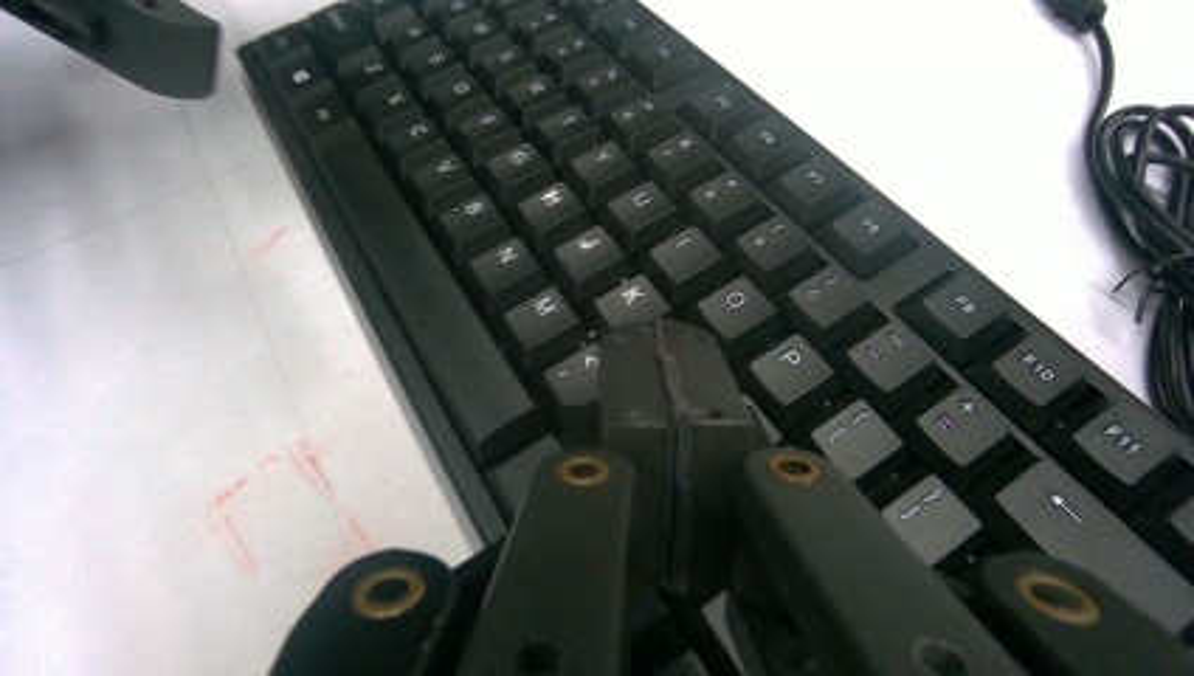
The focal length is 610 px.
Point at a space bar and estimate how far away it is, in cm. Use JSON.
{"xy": [482, 392], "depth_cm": 13.6}
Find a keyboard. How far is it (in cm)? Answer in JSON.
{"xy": [561, 190], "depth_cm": 16.3}
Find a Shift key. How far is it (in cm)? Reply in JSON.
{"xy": [1051, 516], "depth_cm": 11.1}
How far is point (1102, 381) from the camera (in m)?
0.124
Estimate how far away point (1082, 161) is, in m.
0.186
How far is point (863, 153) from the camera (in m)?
0.192
